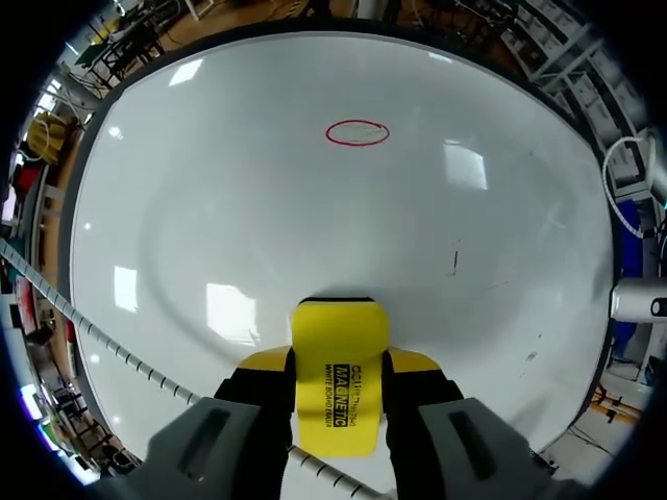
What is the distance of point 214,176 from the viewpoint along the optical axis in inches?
5.23

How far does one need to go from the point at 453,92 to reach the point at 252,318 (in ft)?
0.837

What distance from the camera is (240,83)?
0.452 ft

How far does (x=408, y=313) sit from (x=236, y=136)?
0.175 m

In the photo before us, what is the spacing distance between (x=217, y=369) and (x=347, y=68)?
0.266 meters

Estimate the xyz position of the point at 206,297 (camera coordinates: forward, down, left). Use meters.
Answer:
(0.128, 0.029, 0.090)

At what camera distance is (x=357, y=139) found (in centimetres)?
13.7

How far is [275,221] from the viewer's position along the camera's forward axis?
133 millimetres

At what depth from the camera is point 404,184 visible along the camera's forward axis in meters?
0.137

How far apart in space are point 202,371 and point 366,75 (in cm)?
27.3

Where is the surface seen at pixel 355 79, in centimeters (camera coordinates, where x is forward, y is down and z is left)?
(14.1, -14.7, -1.4)

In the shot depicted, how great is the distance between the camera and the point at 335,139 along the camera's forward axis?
5.38 inches

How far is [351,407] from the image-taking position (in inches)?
3.55

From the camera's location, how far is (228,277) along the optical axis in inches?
5.11

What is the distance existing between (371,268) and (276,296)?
0.200 feet

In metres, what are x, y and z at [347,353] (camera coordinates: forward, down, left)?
(0.095, 0.046, -0.004)

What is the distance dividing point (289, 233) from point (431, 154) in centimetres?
11.6

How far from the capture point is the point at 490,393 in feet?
0.429
